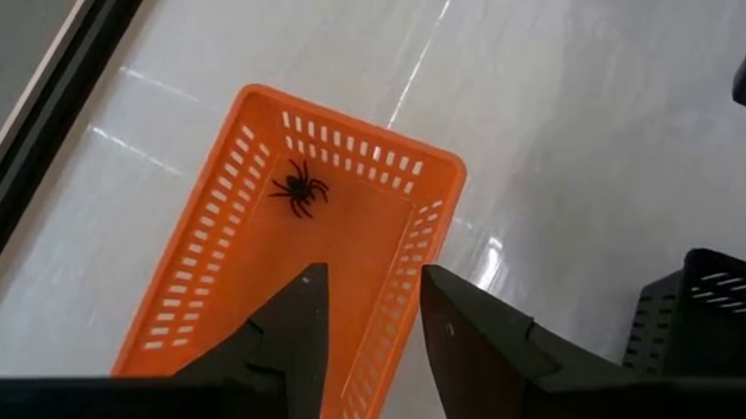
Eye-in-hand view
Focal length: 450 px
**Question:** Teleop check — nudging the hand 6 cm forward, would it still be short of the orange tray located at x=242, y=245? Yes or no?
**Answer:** Yes

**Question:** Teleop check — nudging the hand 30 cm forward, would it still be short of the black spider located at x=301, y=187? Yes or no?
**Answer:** No

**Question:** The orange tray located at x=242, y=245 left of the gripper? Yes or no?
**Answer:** Yes

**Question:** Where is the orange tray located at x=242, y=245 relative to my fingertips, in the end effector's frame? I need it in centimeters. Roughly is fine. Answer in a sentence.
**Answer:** In the end effector's own frame, reaching the orange tray located at x=242, y=245 takes a move of 6 cm left, 5 cm down and 14 cm forward.

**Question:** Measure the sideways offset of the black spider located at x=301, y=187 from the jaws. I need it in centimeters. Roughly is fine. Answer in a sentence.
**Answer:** Measured left/right from the fingertips, the black spider located at x=301, y=187 sits 3 cm left.

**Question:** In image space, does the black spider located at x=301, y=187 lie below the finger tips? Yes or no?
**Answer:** No.

